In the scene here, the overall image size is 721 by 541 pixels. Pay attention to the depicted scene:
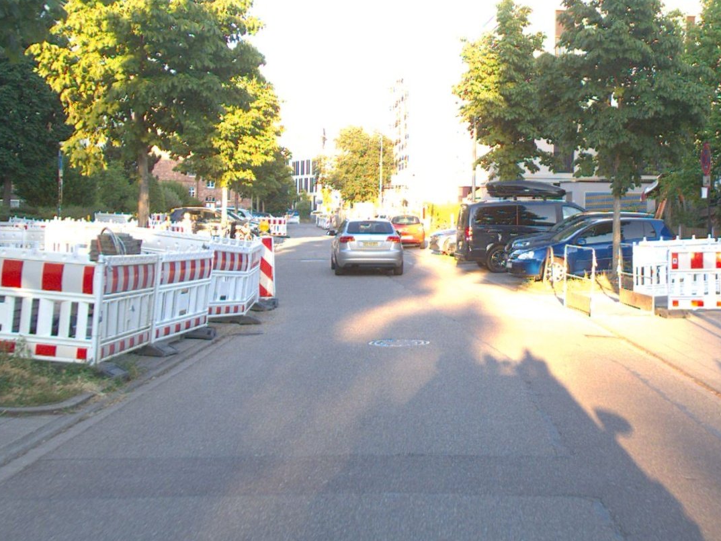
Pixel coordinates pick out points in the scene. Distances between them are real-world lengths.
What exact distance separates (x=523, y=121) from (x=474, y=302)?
603 inches

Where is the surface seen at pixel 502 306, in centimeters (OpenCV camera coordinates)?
(252, 61, 1922)

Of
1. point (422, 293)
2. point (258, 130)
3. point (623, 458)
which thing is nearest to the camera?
point (623, 458)

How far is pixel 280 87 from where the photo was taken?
46191 mm

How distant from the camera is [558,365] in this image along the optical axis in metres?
11.6

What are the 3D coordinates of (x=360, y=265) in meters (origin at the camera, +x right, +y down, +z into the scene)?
(0.00, -0.12, 27.00)

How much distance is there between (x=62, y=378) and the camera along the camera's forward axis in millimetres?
9970

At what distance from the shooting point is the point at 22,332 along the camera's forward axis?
12.1 meters

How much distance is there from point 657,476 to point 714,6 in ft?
96.3

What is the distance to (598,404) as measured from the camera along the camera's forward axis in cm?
913

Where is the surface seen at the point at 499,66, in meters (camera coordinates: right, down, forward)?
(4.40, -6.13, 33.86)

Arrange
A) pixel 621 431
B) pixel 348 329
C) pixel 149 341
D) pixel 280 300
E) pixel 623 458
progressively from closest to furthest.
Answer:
pixel 623 458 → pixel 621 431 → pixel 149 341 → pixel 348 329 → pixel 280 300

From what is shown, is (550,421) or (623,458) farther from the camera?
(550,421)

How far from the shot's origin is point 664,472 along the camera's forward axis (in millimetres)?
6656

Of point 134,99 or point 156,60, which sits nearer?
point 156,60

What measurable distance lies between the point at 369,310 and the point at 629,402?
904 cm

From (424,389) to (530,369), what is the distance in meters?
1.92

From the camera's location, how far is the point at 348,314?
17.5 metres

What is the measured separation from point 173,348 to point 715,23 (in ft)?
77.4

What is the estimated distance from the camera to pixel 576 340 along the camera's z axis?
14.2 metres

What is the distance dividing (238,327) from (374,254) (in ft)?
36.3

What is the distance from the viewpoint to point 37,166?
42.4 meters

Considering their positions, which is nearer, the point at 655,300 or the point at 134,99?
the point at 655,300
